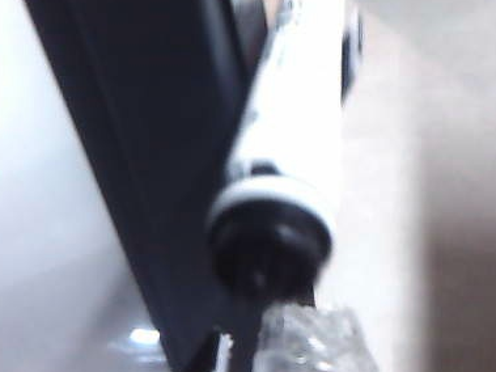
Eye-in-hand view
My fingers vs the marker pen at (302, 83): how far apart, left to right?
0.009 meters to the right.
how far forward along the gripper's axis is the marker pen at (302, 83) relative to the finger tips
Approximately 0.017 meters.
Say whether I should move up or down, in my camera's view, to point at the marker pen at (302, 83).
Up.
